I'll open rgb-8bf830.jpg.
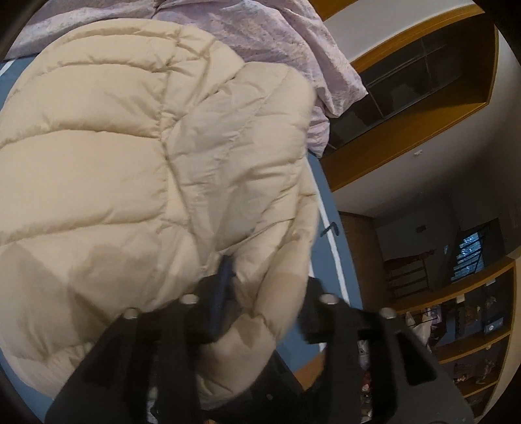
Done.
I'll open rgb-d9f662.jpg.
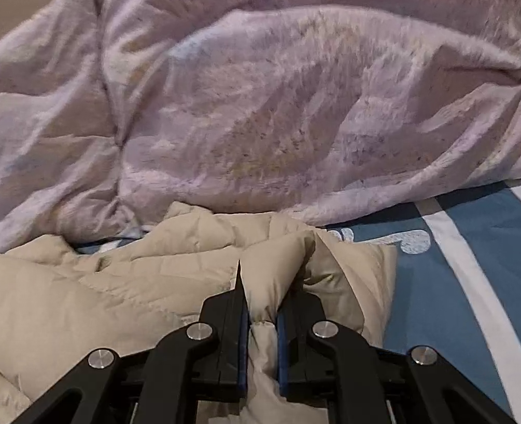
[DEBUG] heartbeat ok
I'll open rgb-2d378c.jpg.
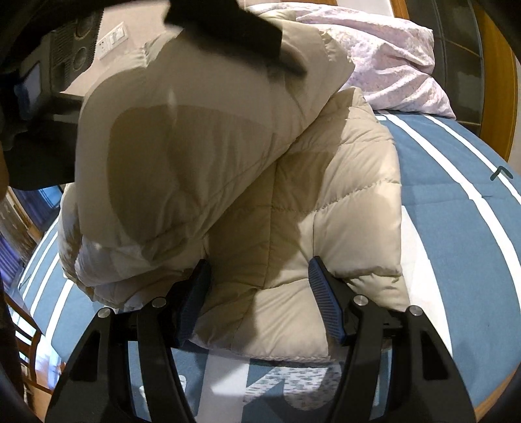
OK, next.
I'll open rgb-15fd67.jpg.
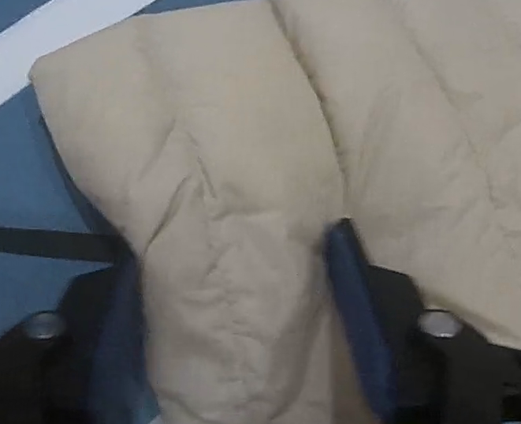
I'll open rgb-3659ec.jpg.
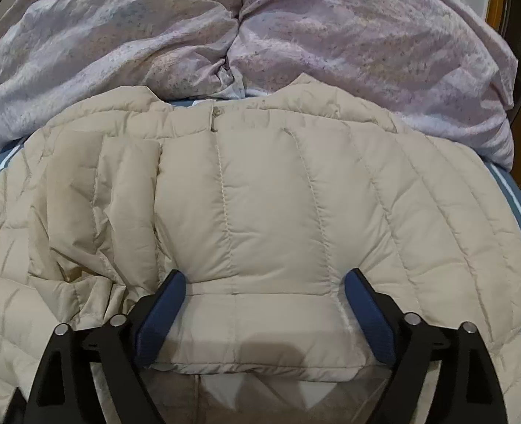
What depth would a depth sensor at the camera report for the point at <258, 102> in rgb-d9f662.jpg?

283 millimetres

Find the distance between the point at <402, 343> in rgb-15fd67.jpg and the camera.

81 millimetres

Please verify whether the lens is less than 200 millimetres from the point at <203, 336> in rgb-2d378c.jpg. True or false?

True

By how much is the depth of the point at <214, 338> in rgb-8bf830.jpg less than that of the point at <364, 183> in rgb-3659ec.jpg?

81 millimetres

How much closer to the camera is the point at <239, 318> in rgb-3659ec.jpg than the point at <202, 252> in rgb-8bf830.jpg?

37 millimetres

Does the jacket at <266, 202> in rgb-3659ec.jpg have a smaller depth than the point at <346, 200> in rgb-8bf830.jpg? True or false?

True

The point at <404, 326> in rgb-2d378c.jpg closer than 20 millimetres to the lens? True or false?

False

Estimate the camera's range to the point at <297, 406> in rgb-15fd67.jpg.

107 millimetres

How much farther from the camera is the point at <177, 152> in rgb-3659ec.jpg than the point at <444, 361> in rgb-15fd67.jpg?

73 millimetres

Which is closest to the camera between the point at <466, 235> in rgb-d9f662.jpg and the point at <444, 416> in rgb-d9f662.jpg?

The point at <444, 416> in rgb-d9f662.jpg

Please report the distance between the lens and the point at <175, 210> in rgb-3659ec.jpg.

116 millimetres

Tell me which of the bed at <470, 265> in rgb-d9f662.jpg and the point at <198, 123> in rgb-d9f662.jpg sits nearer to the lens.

The bed at <470, 265> in rgb-d9f662.jpg

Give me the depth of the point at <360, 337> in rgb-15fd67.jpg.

93 millimetres

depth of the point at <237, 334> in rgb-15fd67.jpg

105 millimetres

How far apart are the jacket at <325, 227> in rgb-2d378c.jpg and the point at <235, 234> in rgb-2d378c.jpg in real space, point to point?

53 millimetres

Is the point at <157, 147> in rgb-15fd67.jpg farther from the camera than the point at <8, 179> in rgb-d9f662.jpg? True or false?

False

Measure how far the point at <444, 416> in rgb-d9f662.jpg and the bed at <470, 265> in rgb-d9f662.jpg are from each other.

248 millimetres

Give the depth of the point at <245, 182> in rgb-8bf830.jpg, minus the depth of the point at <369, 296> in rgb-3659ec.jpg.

31 millimetres

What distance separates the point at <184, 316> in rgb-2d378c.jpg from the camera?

70 millimetres

